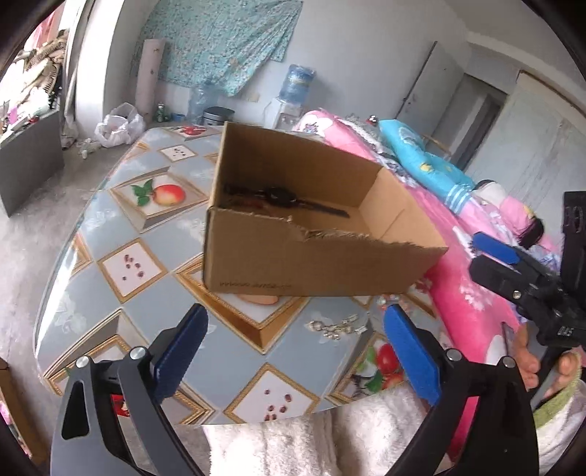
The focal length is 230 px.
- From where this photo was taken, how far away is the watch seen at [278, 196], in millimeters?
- 375 millimeters.
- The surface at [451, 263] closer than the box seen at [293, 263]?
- No.
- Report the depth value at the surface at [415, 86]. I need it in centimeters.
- 188.7 centimeters.
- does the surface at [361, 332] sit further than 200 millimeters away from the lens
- Yes.
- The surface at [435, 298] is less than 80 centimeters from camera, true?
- Yes.
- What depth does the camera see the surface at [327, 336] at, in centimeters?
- 24.7 centimeters.
